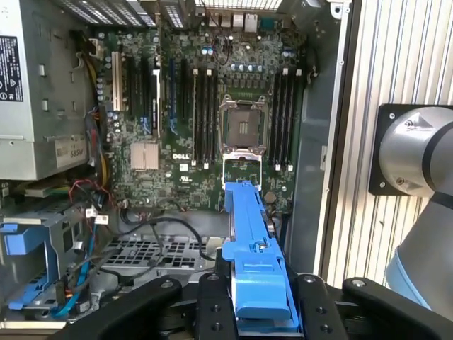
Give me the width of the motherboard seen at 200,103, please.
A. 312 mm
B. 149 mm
A.
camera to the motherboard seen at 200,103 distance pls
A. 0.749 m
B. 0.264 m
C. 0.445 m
C.
